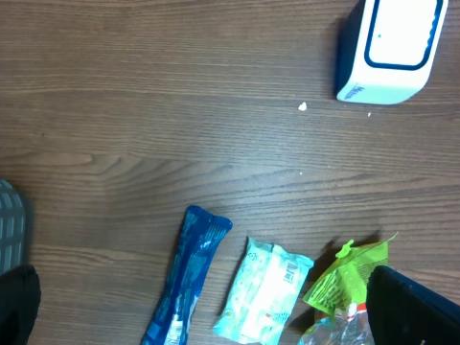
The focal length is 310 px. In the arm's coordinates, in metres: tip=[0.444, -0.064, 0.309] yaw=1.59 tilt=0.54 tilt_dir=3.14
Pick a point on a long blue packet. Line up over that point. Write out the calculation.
Long blue packet: pixel (207, 228)
Going straight down, the gripper lands at: (194, 220)
Error right in the image ≈ 0.016 m
Error up in the image ≈ -0.009 m
Image right, in the arm's axes = (cos(yaw), sin(yaw)) = (cos(1.59), sin(1.59)) = (-0.019, 1.000)
Image up, in the arm's axes = (-sin(yaw), cos(yaw)) = (-1.000, -0.019)
Move = error right · image right + error up · image up = 0.016 · (-0.019, 1.000) + (-0.009) · (-1.000, -0.019) = (0.009, 0.016) m
Target = tip + move = (0.444, -0.064) + (0.009, 0.016) = (0.453, -0.048) m
Length of the move = √(0.009² + 0.016²) = 0.018 m
Lined up to begin with (within 0.02 m)? 0.018 < 0.02, so yes
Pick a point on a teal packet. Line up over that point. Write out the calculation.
Teal packet: pixel (272, 272)
Going straight down, the gripper lands at: (194, 220)
Error right in the image ≈ 0.094 m
Error up in the image ≈ -0.061 m
Image right, in the arm's axes = (cos(yaw), sin(yaw)) = (cos(1.59), sin(1.59)) = (-0.019, 1.000)
Image up, in the arm's axes = (-sin(yaw), cos(yaw)) = (-1.000, -0.019)
Move = error right · image right + error up · image up = 0.094 · (-0.019, 1.000) + (-0.061) · (-1.000, -0.019) = (0.059, 0.095) m
Target = tip + move = (0.444, -0.064) + (0.059, 0.095) = (0.503, 0.031) m
Length of the move = √(0.059² + 0.095²) = 0.112 m
Lined up to begin with (within 0.02 m)? 0.112 ≥ 0.02, so no
